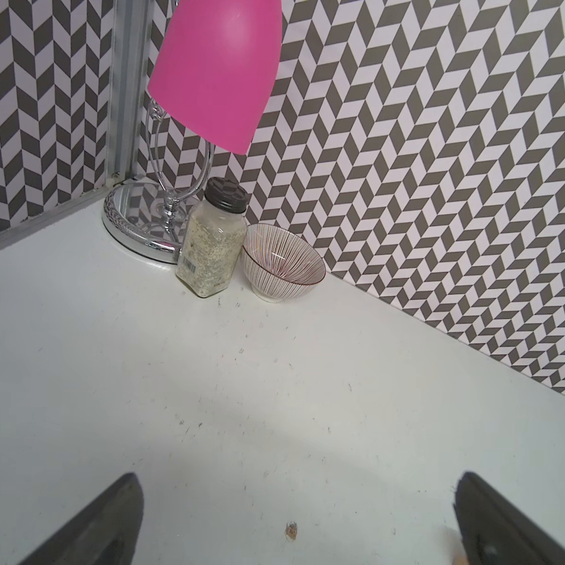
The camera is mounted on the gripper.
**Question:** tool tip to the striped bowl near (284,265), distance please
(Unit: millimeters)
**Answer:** 365

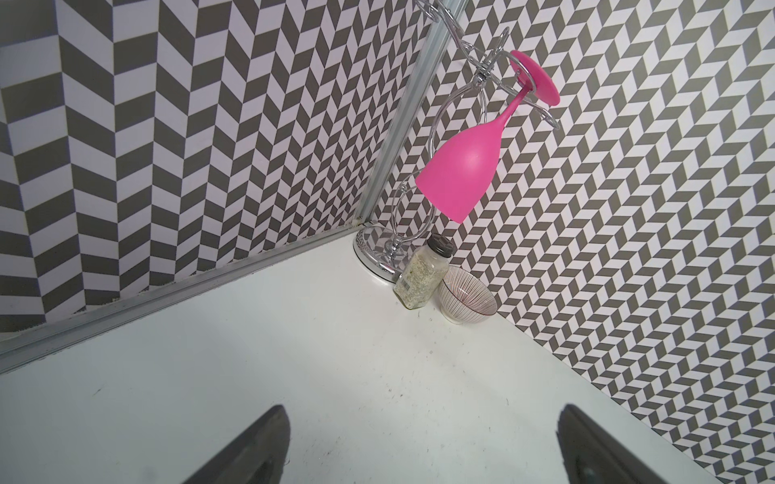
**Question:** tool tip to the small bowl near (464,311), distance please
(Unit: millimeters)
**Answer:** 341

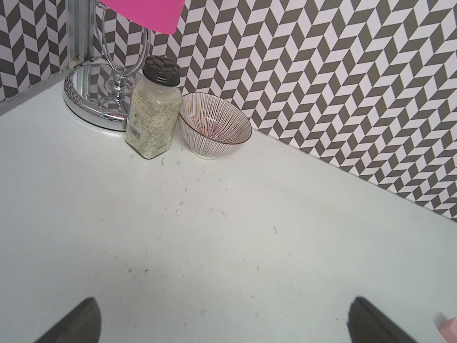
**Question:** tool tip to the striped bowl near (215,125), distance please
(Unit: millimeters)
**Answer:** 340

